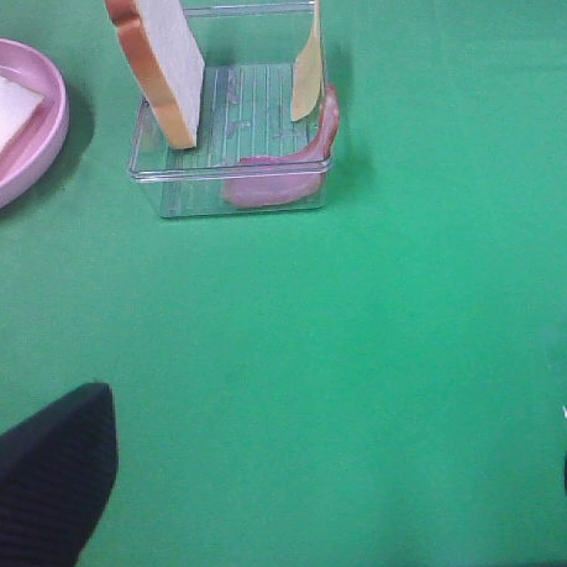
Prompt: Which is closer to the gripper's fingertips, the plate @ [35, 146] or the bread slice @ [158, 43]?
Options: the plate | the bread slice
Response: the bread slice

